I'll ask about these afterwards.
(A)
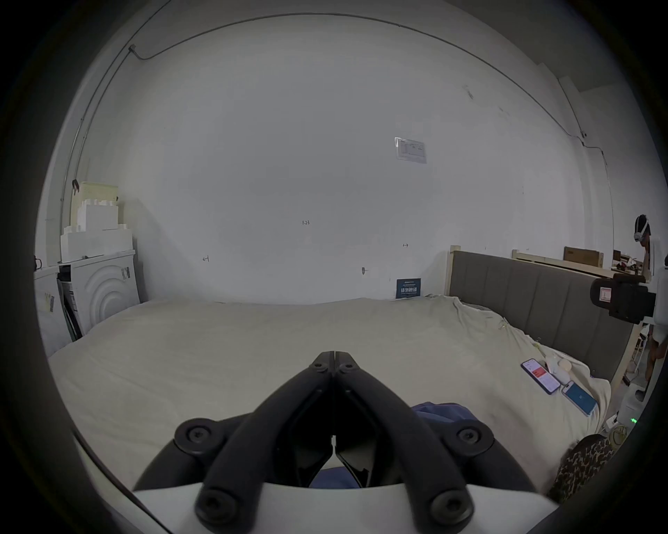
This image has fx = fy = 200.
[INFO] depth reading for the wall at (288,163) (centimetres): 102.7
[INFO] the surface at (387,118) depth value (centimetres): 102.5
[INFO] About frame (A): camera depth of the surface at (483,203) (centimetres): 117.8
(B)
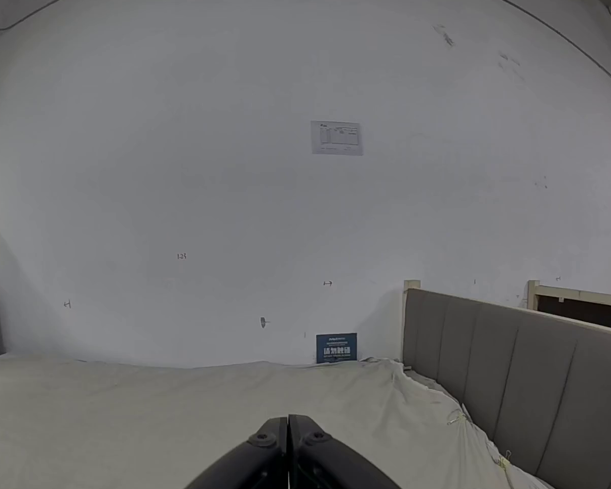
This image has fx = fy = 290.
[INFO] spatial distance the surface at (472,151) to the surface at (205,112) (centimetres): 129.6
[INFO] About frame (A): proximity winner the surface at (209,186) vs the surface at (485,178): surface at (209,186)
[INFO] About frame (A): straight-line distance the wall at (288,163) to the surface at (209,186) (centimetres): 51.3
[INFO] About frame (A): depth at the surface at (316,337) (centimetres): 70.1
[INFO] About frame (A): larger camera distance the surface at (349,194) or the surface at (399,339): surface at (349,194)
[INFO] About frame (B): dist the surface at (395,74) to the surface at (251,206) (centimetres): 99.4
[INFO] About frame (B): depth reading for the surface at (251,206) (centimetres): 117.2
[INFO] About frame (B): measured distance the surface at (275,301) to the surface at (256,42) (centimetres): 126.7
